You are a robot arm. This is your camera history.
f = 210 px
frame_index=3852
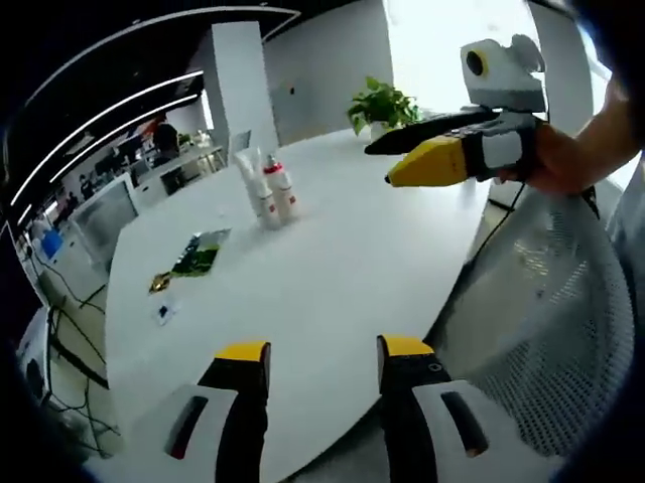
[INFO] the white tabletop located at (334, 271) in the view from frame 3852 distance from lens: 34.8 cm
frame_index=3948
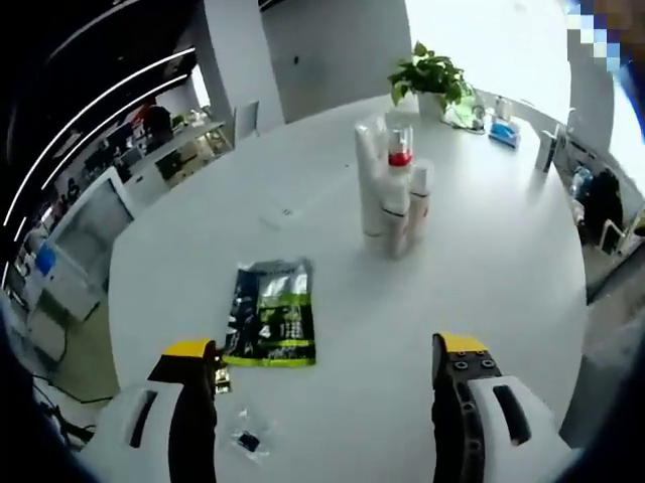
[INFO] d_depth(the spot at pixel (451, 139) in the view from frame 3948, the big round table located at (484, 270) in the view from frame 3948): 33.3 cm
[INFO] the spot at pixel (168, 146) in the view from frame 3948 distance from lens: 181.1 cm
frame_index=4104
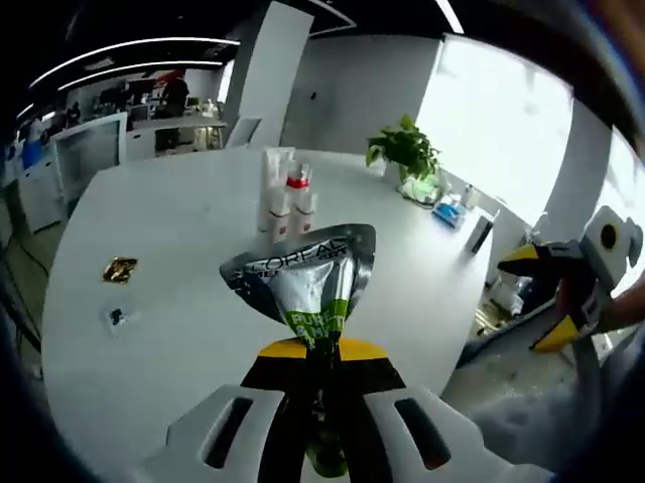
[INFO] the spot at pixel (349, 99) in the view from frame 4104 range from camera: 250.4 cm
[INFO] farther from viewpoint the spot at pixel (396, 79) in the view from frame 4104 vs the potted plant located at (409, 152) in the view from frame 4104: the spot at pixel (396, 79) in the view from frame 4104
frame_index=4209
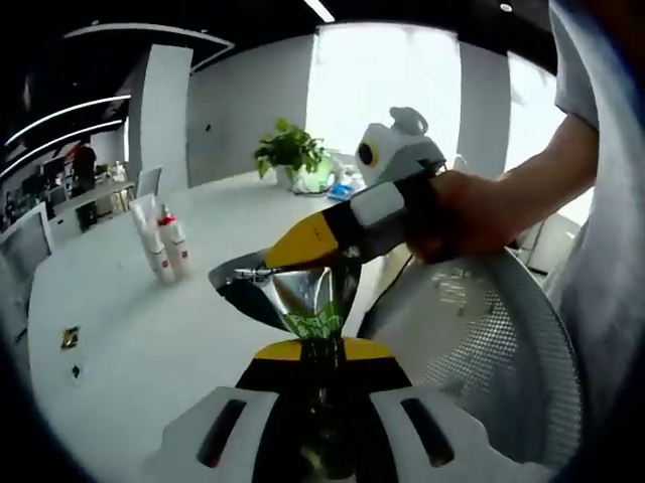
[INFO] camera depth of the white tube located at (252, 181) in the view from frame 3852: 41.2 cm
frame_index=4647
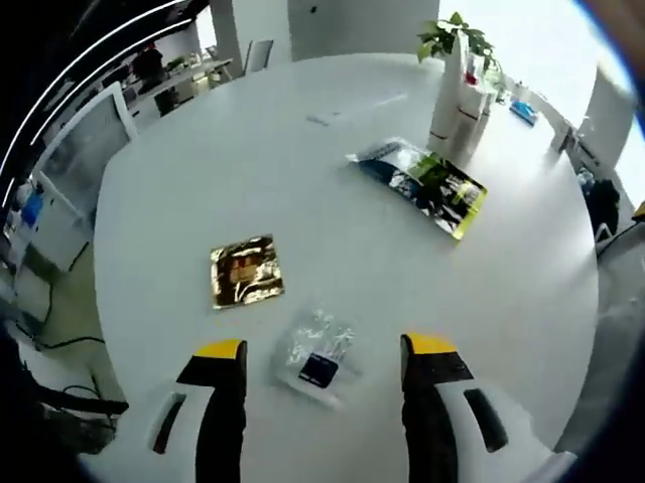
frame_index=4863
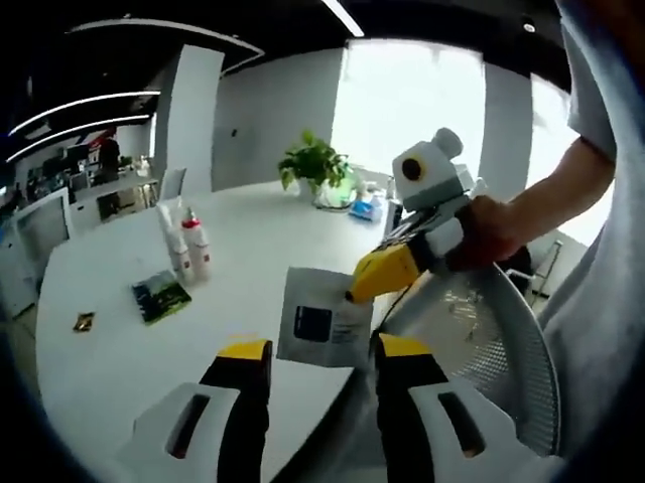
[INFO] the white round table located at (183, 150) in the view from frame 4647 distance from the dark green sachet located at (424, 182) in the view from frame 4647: 39.8 cm
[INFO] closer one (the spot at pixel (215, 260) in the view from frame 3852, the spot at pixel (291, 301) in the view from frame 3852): the spot at pixel (291, 301) in the view from frame 3852
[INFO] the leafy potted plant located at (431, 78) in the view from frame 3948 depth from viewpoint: 63.0 cm
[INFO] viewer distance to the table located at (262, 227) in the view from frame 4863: 75.8 cm
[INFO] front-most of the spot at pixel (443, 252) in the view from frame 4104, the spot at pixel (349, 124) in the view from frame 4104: the spot at pixel (443, 252) in the view from frame 4104
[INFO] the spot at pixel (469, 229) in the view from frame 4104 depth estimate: 87.2 cm
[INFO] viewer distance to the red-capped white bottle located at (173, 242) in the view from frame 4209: 35.0 cm
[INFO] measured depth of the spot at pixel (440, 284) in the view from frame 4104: 43.4 cm
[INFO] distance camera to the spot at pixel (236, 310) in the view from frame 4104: 26.7 cm
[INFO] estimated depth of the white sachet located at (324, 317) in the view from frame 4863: 12.7 cm
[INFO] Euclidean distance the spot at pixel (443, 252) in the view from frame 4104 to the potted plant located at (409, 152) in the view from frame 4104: 60.3 cm
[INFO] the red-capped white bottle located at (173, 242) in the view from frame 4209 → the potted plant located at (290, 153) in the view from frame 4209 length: 82.0 cm
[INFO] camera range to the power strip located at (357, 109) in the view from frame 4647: 34.0 cm
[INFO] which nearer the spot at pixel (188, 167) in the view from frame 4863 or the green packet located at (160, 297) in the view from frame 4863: the green packet located at (160, 297) in the view from frame 4863
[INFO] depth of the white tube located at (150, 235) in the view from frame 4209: 30.5 cm
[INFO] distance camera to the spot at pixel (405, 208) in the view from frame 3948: 22.8 cm
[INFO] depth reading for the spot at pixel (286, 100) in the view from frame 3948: 288.5 cm
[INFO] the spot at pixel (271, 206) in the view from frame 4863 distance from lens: 100.4 cm
